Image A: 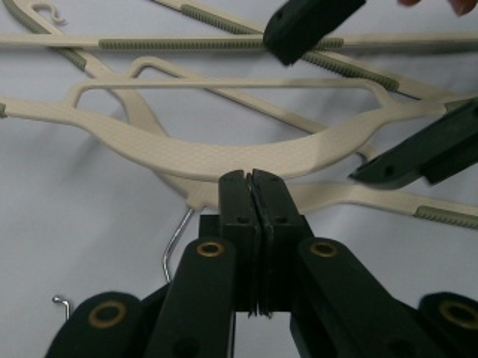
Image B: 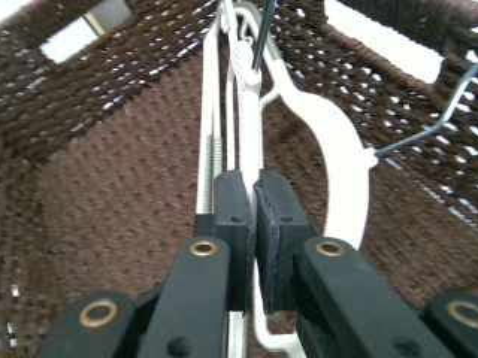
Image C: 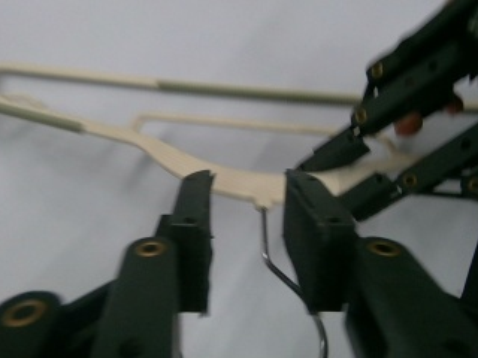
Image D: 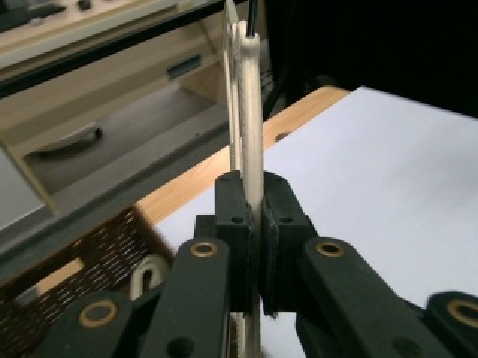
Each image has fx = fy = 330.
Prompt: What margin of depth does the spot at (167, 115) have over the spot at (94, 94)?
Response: The depth gap between the spot at (94, 94) and the farther spot at (167, 115) is 0.611 metres.

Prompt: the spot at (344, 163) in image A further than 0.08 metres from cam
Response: yes

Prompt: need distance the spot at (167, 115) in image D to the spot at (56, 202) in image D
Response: Going straight from the spot at (167, 115) in image D to the spot at (56, 202) in image D covers 0.835 metres.

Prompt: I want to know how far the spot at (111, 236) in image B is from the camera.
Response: The camera is separated from the spot at (111, 236) in image B by 0.257 metres.

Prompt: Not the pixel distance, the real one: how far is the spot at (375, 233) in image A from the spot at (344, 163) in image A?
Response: The estimated distance from the spot at (344, 163) in image A to the spot at (375, 233) in image A is 0.040 metres.

